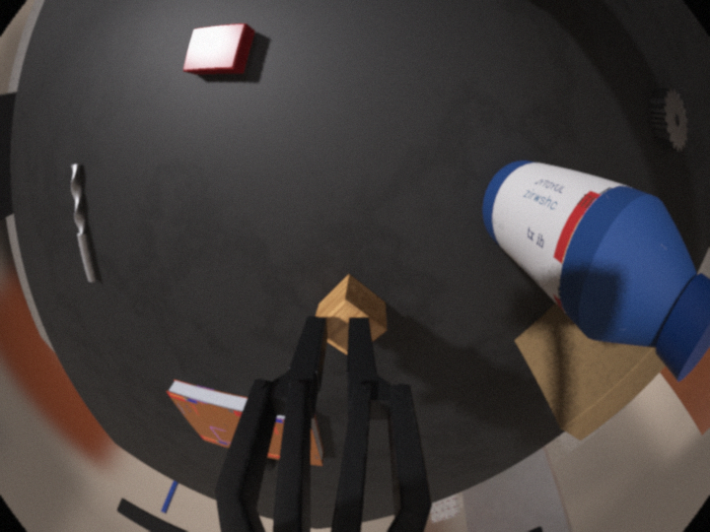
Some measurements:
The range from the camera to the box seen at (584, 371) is 0.115 metres.
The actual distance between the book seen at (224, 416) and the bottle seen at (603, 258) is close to 0.330 metres.
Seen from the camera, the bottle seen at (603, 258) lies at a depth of 0.053 metres.
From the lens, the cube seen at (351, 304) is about 0.142 metres away.
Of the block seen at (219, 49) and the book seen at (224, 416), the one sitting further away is the book.
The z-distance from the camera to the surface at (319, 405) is 0.236 metres.
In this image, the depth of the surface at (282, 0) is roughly 0.093 metres.
